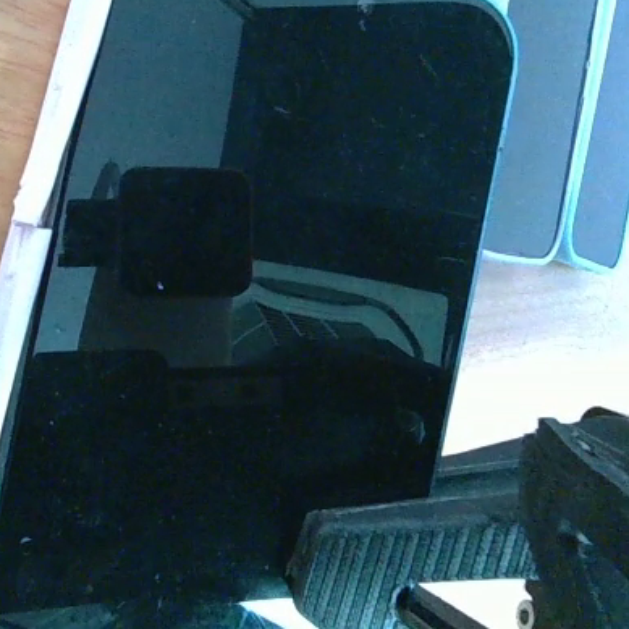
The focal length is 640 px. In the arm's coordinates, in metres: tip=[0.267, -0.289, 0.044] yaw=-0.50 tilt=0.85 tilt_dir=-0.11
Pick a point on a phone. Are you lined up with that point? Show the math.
Phone: pixel (243, 329)
Going straight down, the gripper lands at: (169, 428)
Offset right in the picture ≈ 0.012 m
Offset up in the picture ≈ 0.016 m
Picture right, in the arm's axes = (cos(yaw), sin(yaw)) = (cos(-0.50), sin(-0.50)) = (0.878, -0.479)
Picture up, in the arm's axes = (-sin(yaw), cos(yaw)) = (0.479, 0.878)
Move = offset right · picture right + offset up · picture up = 0.012 · (0.878, -0.479) + 0.016 · (0.479, 0.878) = (0.018, 0.008) m
New position = tip + move = (0.267, -0.289) + (0.018, 0.008) = (0.285, -0.281) m
Distance to move = √(0.018² + 0.008²) = 0.01970 m
Lined up (within 0.02 m)? 0.01970 < 0.02, so yes
